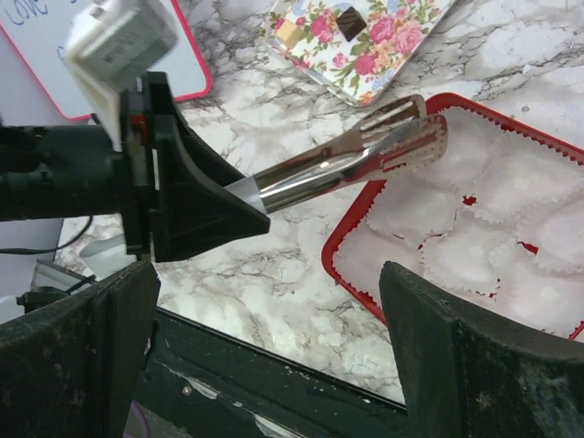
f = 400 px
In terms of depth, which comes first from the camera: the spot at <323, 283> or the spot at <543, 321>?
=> The spot at <543, 321>.
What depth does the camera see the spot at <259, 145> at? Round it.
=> 20 in.
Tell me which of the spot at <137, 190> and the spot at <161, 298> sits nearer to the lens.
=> The spot at <137, 190>.
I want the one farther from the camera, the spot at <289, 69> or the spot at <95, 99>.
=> The spot at <289, 69>.
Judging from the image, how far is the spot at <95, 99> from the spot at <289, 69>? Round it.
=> 14 in.
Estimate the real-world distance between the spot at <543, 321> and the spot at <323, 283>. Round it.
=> 8 in.
